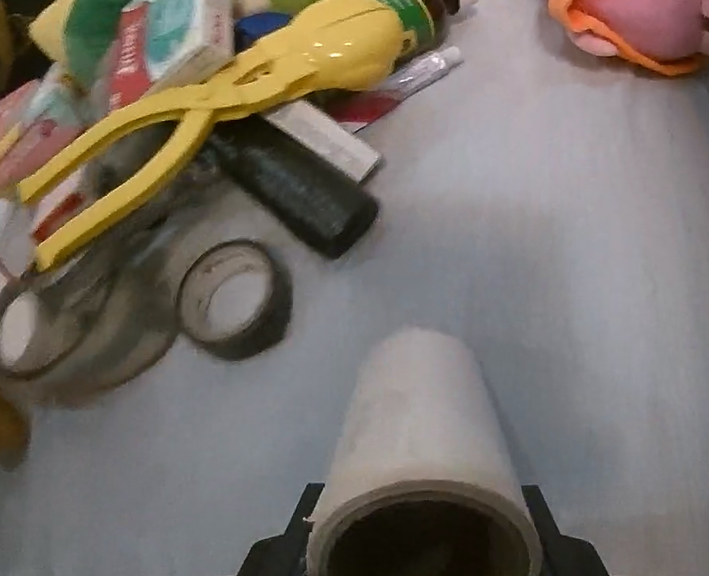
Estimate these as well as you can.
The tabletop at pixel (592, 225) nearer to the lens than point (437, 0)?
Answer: yep
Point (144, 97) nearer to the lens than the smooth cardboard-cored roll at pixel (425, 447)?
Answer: nope
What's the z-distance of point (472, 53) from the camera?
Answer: I'd estimate 26.1 centimeters.
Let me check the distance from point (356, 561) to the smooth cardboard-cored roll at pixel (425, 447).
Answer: I'd say 3.5 centimeters.
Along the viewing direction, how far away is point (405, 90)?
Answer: Somewhere near 24.7 centimeters.
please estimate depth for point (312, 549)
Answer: It's about 8.1 centimeters away.
